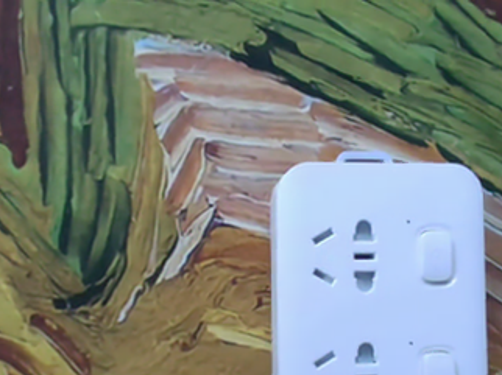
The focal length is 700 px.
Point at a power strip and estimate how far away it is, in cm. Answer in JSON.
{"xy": [376, 218], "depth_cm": 23.8}
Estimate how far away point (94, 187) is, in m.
0.253
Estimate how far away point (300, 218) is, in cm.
23.4
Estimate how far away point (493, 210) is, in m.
0.273
